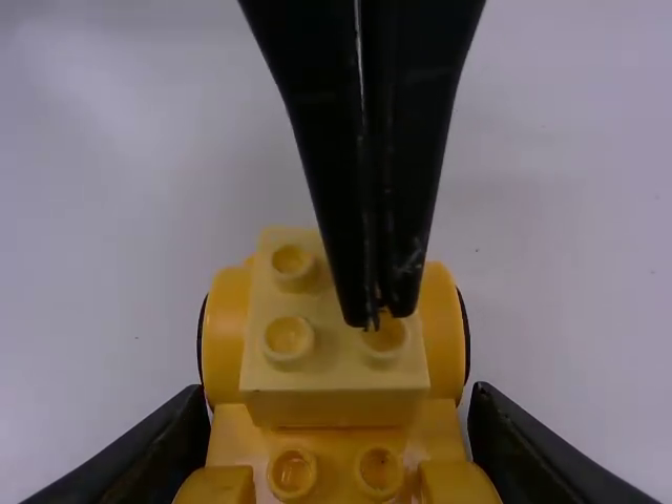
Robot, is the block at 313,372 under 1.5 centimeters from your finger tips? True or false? false
